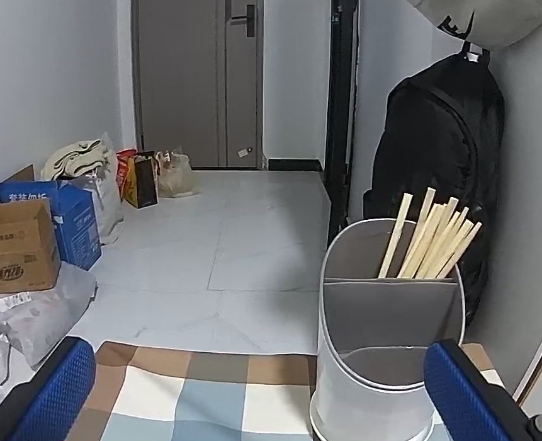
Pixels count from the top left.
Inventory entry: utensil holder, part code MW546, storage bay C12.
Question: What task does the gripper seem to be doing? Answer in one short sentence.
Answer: It seems to be handling chopsticks at a utensil holder.

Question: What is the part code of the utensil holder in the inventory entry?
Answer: The part code of the utensil holder is MW546.

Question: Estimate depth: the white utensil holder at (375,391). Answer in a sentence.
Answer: The white utensil holder at (375,391) has a depth from the camera of 24cm.

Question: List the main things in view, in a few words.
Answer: Utensil holder, chopsticks, checkered cloth, backpack, boxes, bags, door

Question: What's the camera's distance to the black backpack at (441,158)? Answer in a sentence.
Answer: The distance between the camera and the black backpack at (441,158) comes out to 46cm.

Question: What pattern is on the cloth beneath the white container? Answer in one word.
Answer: Checkered

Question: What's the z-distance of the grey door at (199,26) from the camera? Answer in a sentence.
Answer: The depth of the grey door at (199,26) is 222cm.

